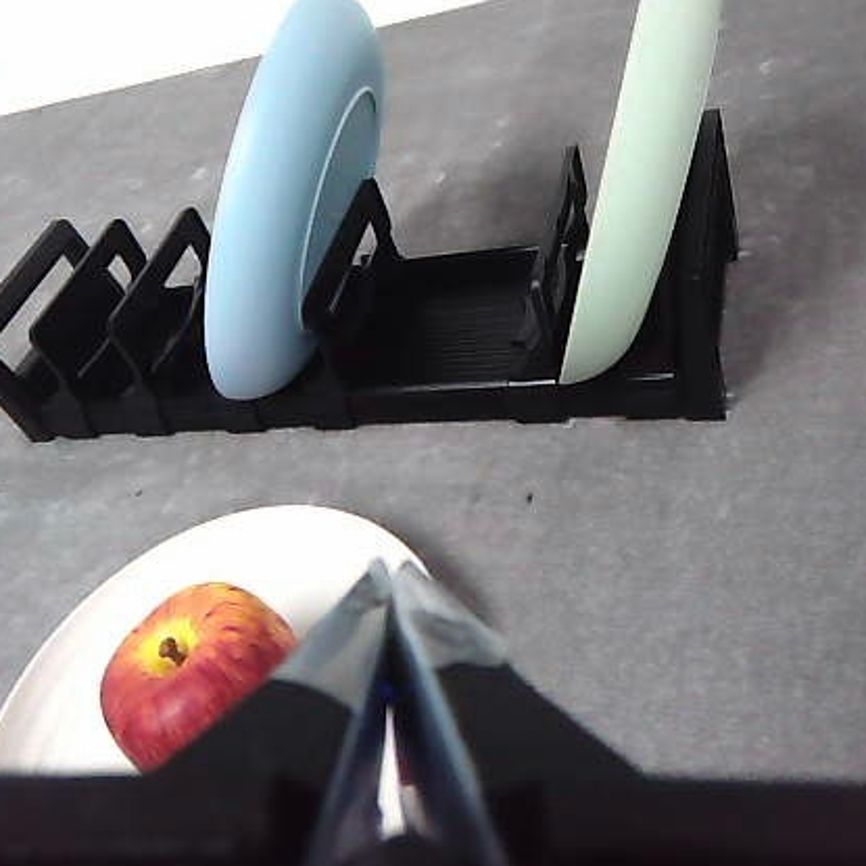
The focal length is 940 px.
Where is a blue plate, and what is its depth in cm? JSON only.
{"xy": [303, 153], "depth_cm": 37.0}
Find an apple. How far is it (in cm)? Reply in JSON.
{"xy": [205, 647], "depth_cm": 31.8}
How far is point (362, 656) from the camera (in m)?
0.101
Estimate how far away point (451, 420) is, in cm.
45.5
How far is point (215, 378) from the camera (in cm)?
41.9
